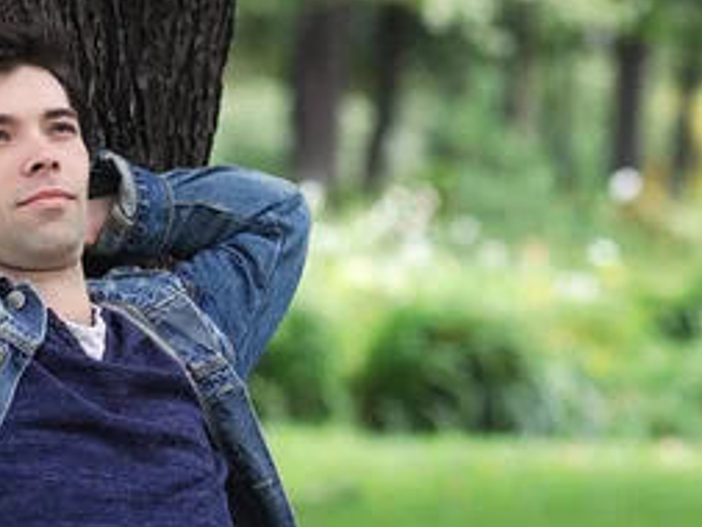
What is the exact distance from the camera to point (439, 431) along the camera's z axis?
12.9 metres

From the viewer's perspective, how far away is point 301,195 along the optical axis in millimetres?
3846

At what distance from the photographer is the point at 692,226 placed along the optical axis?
22984 millimetres

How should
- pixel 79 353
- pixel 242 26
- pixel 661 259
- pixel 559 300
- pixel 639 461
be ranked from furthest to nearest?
pixel 242 26
pixel 661 259
pixel 559 300
pixel 639 461
pixel 79 353

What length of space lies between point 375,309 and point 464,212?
12224 mm

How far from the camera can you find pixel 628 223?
77.7 ft

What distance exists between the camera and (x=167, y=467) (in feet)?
10.9

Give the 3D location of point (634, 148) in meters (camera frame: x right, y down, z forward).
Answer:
(3.88, -1.58, 27.92)

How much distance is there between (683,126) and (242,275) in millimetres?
31389

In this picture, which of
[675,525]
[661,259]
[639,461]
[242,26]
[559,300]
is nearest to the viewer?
[675,525]

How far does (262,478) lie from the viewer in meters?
3.60

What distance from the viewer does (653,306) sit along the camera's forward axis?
15.1 meters

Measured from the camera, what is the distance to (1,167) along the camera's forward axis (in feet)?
10.9

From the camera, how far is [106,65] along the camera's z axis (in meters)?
3.86

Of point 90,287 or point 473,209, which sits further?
point 473,209

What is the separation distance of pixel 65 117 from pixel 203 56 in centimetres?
68

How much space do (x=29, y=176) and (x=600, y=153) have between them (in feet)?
127

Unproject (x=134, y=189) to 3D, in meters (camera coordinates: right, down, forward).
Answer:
(-0.38, -0.13, 3.64)

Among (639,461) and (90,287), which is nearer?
(90,287)

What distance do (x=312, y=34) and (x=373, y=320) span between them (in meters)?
11.8

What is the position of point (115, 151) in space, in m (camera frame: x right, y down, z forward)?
(-0.45, -0.21, 3.88)

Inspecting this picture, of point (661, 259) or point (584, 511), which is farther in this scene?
point (661, 259)

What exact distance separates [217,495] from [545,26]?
2265cm
